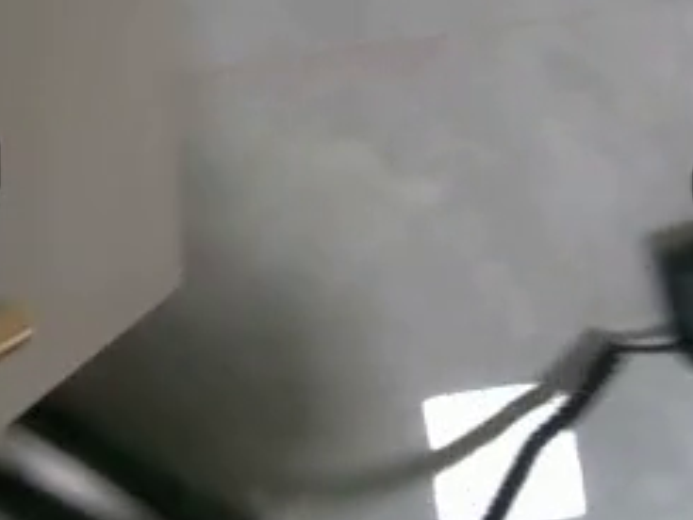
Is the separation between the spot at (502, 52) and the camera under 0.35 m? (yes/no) No.
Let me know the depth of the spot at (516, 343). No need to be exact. 0.79 m.
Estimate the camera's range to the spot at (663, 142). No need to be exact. 0.78 m.
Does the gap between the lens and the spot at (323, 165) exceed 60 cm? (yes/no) Yes.
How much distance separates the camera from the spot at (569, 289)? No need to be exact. 0.77 m.
